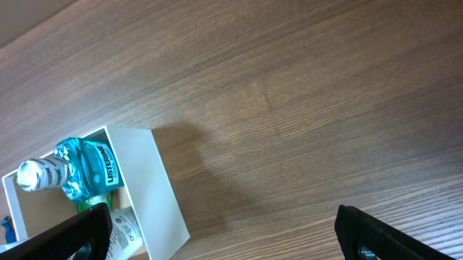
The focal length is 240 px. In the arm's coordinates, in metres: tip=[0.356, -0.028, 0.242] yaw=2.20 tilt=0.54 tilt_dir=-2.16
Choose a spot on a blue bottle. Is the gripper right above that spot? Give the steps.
Blue bottle: pixel (81, 170)
Spot straight below the gripper: (265, 166)
Gap right in the image ≈ -0.195 m
Gap up in the image ≈ 0.000 m
Image right, in the arm's axes = (cos(yaw), sin(yaw)) = (cos(2.20), sin(2.20)) = (-0.589, 0.808)
Image up, in the arm's axes = (-sin(yaw), cos(yaw)) = (-0.808, -0.589)
Move = gap right × image right + gap up × image up = -0.195 × (-0.589, 0.808) + 0.000 × (-0.808, -0.589) = (0.115, -0.158) m
Goal = tip + move = (0.356, -0.028) + (0.115, -0.158) = (0.471, -0.186) m
Length of the move = √(0.115² + (-0.158)²) = 0.195 m
Lined up (within 0.02 m)? 0.195 ≥ 0.02, so no
